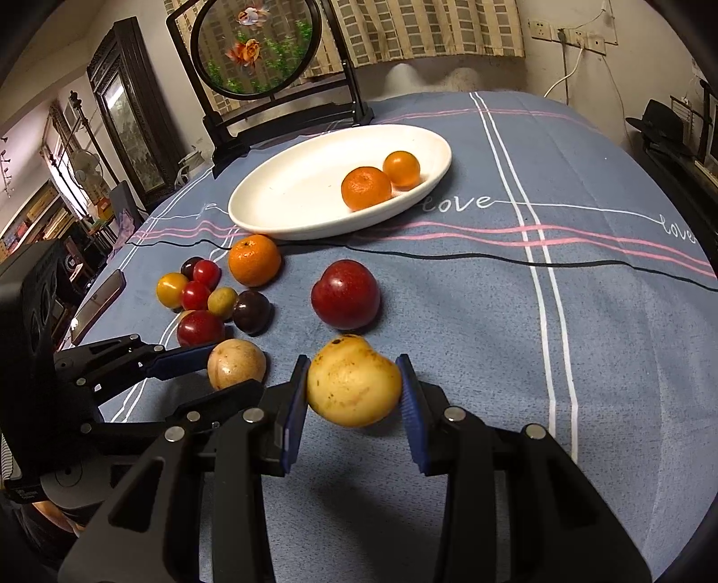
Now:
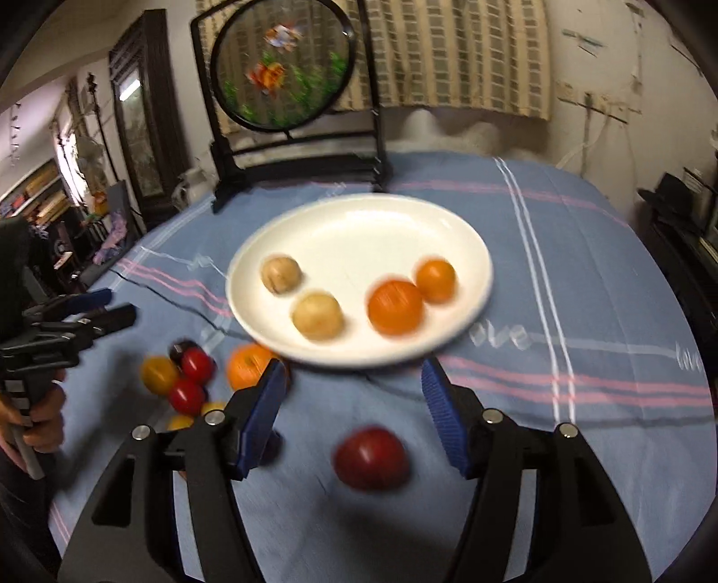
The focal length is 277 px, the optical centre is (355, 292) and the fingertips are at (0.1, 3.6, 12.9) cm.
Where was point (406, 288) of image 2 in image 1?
[372, 171]
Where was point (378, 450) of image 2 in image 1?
[350, 279]
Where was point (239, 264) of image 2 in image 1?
[238, 192]
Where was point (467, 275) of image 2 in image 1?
[430, 164]
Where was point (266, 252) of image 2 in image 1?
[260, 182]
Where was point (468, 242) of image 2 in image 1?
[430, 141]
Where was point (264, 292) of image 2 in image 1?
[260, 205]
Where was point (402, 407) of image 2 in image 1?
[377, 260]
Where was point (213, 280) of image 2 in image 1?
[218, 218]
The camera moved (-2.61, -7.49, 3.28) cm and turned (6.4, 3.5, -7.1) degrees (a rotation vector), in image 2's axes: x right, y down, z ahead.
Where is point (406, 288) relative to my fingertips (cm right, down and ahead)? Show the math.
Same point in image 1: (372, 171)
Lens distortion: too large to triangulate
Depth ≈ 20.1 cm
Right of the camera = (x - centre x) · depth / focal length = (406 - 355) · 20.1 / 277 = 3.7 cm
Down from the camera = (y - centre y) · depth / focal length = (288 - 292) · 20.1 / 277 = -0.3 cm
Offset = (right, down, depth) - fingertips = (3.7, -0.3, 20.1) - (0.1, 3.6, 12.9) = (3.6, -3.9, 7.2) cm
Between the fingers? no
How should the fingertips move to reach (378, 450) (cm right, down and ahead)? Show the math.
Same point in image 1: (350, 279)
Lens distortion: too large to triangulate
Depth ≈ 12.2 cm
Right of the camera ≈ 1.2 cm
Down from the camera ≈ 7.9 cm
Offset = (right, down, depth) - fingertips = (1.2, 7.9, 12.2) - (0.1, 3.6, 12.9) = (1.1, 4.3, -0.7) cm
Between the fingers? no
